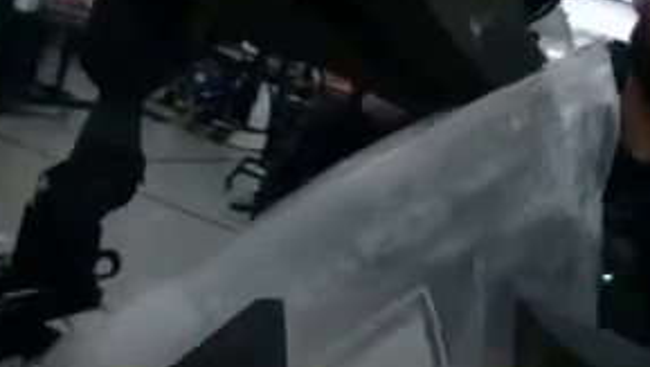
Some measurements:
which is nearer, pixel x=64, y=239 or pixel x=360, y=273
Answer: The nearer one is pixel x=360, y=273.
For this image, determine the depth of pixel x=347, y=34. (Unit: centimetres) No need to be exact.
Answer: Its depth is about 16 centimetres.
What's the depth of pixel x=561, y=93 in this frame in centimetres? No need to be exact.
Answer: 15 centimetres from the camera.
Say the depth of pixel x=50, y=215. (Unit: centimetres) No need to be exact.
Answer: Pixel x=50, y=215 sits about 61 centimetres away.
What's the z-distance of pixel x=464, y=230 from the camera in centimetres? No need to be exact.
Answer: 14 centimetres or so.
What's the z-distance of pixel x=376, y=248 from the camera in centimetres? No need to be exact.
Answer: Maybe 13 centimetres.
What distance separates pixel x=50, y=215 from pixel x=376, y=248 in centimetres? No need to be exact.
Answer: roughly 54 centimetres
